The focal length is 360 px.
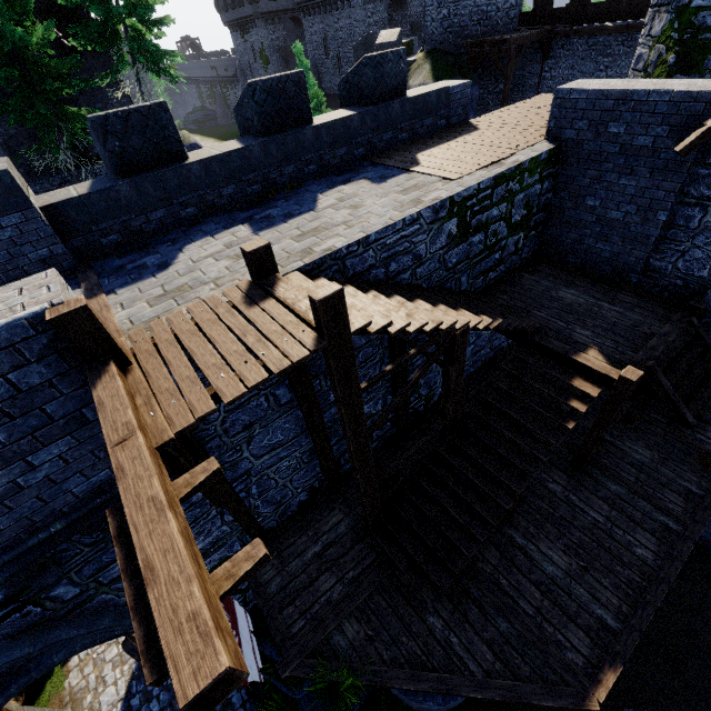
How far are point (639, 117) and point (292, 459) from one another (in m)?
9.87

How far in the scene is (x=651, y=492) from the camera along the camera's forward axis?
8.10 m

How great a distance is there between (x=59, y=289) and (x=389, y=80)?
29.5ft

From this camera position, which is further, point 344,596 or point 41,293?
point 344,596

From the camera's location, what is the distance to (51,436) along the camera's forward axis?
13.0ft

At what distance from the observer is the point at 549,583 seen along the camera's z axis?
23.3 feet

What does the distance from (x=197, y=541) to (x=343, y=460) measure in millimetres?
3624

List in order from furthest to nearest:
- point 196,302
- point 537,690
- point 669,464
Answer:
point 669,464
point 537,690
point 196,302

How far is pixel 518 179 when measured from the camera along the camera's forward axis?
783 cm

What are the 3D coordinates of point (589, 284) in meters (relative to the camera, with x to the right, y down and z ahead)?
(5.82, -1.76, 8.85)

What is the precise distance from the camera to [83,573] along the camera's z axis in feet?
18.9

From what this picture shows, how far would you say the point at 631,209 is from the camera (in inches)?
310

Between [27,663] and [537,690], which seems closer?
[537,690]

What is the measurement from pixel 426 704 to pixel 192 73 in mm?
100262

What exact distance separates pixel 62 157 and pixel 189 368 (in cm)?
2219

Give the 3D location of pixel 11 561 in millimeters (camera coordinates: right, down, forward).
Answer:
(-4367, 2618, 4516)

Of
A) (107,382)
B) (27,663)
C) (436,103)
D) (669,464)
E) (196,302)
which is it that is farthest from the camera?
(436,103)

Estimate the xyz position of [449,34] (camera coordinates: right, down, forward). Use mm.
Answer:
(5459, -18637, 20672)

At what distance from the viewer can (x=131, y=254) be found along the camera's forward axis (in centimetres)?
656

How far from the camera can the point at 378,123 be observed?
8953 mm

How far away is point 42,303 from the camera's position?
11.2 ft

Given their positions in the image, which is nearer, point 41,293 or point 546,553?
point 41,293

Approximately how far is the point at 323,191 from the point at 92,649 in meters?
14.6
